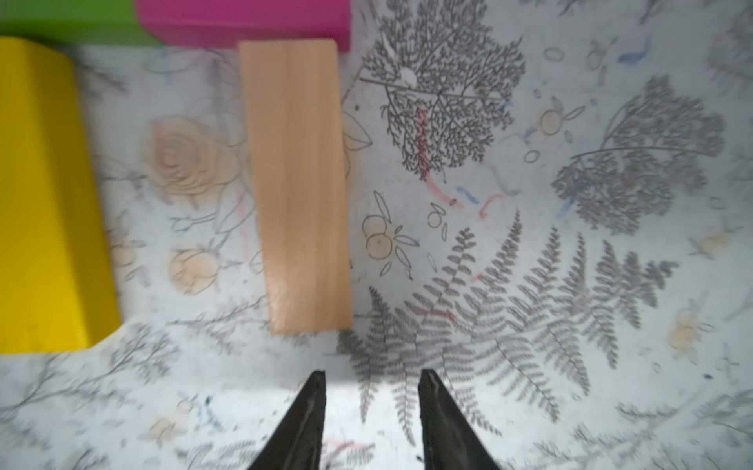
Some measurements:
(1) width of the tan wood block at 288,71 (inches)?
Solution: It's about 1.2 inches across.
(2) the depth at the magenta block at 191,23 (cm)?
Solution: It's roughly 7.5 centimetres from the lens.
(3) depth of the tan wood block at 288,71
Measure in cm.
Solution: 8.1 centimetres, roughly.
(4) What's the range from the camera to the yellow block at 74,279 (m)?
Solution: About 0.087 metres from the camera.
